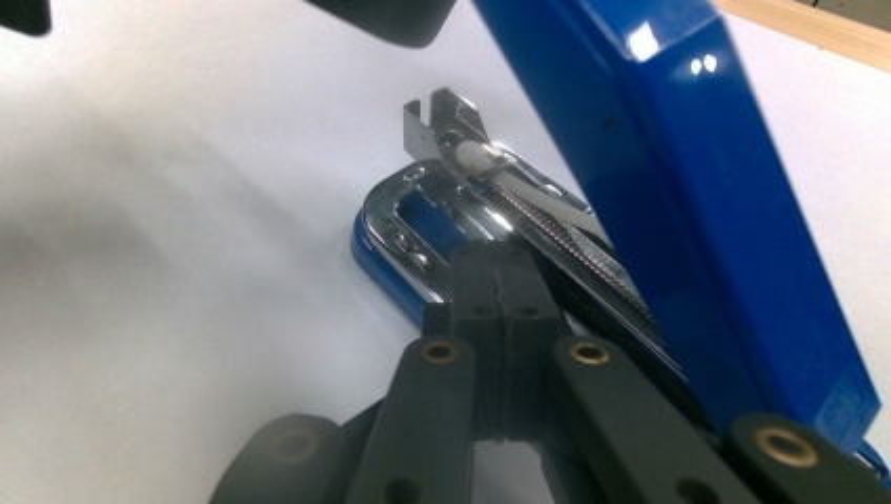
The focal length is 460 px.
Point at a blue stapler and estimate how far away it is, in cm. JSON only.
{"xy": [673, 190], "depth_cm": 6.5}
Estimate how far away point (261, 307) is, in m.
0.123
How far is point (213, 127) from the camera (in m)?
0.168
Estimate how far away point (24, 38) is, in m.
0.201
